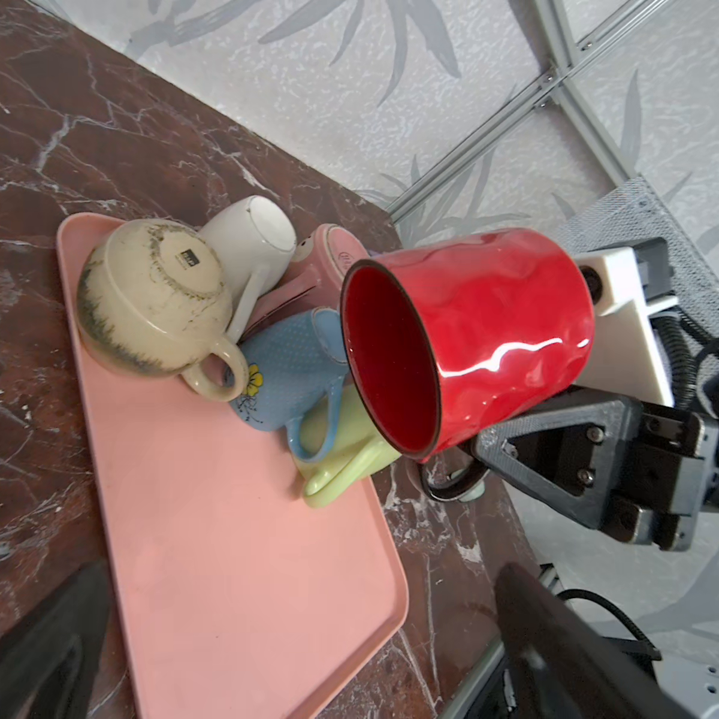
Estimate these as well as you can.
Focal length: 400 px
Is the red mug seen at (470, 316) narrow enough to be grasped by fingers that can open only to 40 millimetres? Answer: No.
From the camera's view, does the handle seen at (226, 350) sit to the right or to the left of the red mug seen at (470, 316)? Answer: left
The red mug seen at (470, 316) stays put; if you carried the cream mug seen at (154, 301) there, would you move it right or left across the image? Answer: right
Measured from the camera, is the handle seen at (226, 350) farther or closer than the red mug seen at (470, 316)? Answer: farther
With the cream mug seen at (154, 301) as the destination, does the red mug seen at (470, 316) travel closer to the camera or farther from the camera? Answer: farther
